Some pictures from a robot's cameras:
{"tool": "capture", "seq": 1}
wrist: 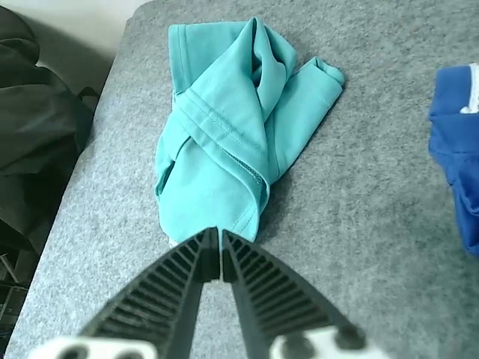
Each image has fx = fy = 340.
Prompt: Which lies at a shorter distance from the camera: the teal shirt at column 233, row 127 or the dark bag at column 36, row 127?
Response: It looks like the teal shirt is nearer.

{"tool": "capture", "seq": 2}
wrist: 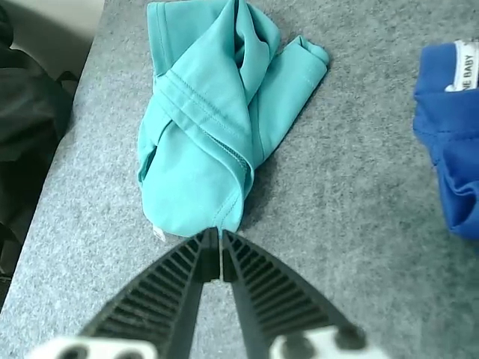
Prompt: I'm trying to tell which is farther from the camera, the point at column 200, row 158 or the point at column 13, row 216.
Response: That would be the point at column 13, row 216.

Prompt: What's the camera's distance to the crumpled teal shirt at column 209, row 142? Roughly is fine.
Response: Estimated at 0.25 m.

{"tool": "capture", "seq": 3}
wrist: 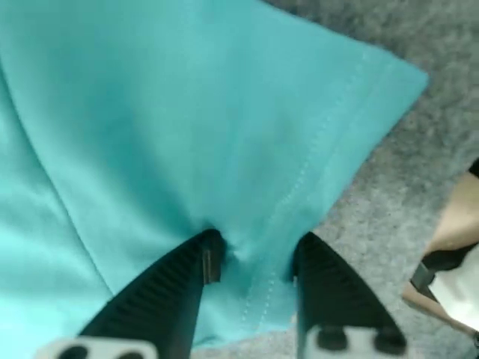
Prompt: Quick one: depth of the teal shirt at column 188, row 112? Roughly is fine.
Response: That's 0.10 m.

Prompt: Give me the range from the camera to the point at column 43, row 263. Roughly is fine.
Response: Around 0.12 m.

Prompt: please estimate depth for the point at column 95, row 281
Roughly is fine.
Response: The camera is 0.13 m from the point at column 95, row 281.

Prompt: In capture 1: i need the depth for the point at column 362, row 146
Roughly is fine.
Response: 0.23 m from the camera.

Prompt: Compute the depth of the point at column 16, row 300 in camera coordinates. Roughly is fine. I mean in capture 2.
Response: Looks like 0.38 m.

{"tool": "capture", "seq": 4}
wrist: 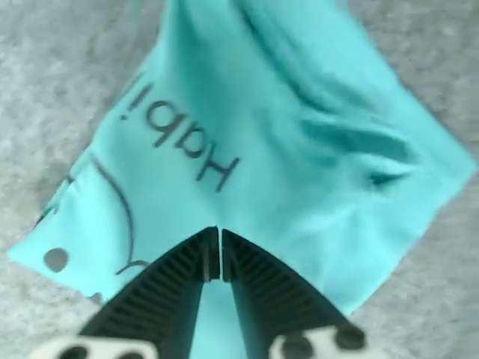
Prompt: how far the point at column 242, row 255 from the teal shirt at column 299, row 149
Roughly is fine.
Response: approx 0.06 m

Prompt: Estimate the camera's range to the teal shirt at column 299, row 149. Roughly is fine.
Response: About 0.15 m.

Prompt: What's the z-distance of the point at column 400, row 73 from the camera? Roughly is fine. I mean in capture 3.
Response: 0.09 m.

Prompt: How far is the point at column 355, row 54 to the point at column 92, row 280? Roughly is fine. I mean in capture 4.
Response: My estimate is 0.16 m.

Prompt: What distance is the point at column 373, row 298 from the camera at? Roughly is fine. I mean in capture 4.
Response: It's roughly 0.19 m from the lens.

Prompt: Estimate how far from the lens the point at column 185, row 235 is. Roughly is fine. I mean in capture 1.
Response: Estimated at 0.25 m.

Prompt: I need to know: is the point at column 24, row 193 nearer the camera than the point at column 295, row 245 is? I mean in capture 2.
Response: No.

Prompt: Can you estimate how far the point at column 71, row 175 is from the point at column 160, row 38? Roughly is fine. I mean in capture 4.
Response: Roughly 0.08 m.

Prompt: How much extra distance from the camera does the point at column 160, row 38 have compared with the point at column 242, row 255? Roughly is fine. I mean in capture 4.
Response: Depth difference is 0.04 m.

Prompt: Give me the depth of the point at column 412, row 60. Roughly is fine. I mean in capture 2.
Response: Close to 0.22 m.

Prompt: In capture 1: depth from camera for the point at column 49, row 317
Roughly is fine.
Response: Looks like 0.36 m.

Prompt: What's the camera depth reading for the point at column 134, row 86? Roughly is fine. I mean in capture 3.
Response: I'd say 0.10 m.

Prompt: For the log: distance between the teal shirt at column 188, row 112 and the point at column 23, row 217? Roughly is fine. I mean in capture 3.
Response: Looks like 0.07 m.

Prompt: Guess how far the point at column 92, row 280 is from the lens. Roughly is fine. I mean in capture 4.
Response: Estimated at 0.17 m.

